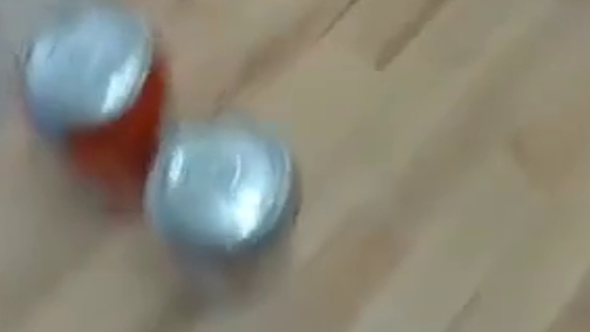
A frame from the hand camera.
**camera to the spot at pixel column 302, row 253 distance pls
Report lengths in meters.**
About 0.391 meters

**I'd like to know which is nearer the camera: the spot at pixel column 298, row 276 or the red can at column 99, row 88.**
The red can at column 99, row 88

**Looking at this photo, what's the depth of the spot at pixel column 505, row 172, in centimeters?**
About 42.0 centimeters

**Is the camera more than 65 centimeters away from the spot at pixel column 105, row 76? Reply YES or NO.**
NO

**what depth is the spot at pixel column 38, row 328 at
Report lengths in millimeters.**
About 365 millimeters

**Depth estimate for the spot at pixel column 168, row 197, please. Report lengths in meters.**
About 0.272 meters

